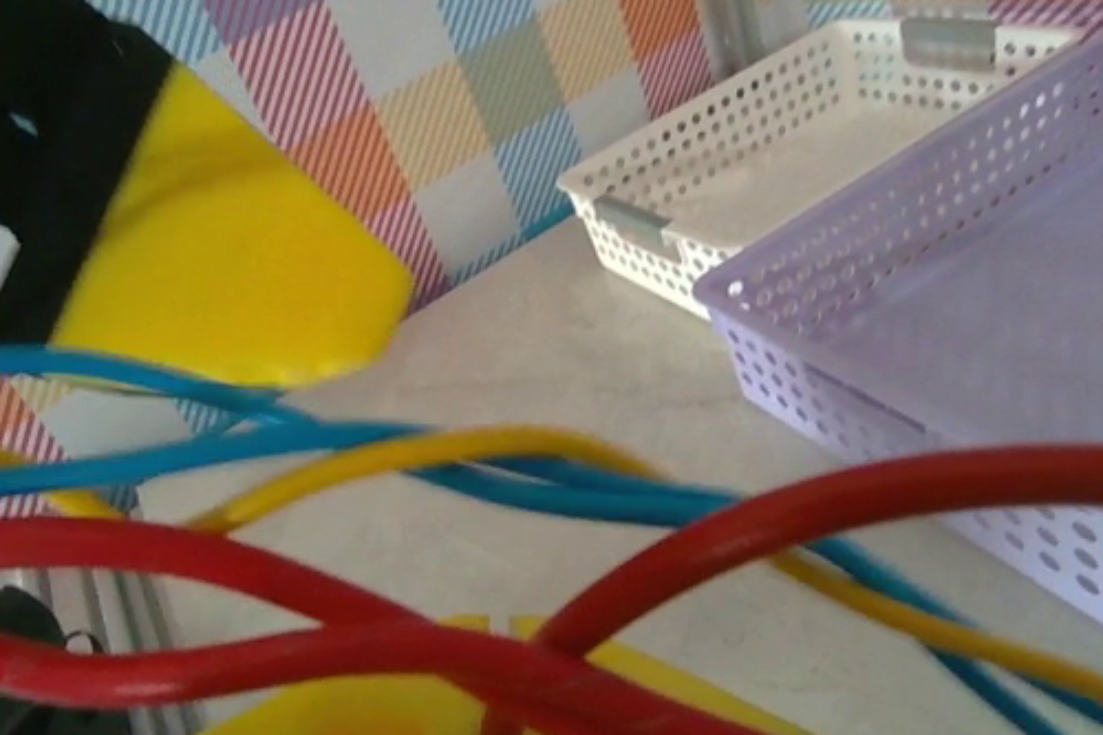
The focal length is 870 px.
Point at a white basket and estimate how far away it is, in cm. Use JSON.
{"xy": [709, 179], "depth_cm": 70.0}
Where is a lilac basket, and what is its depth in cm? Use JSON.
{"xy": [998, 290], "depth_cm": 49.3}
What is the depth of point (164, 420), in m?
0.712
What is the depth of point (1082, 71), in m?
0.524
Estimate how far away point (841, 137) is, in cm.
70.5
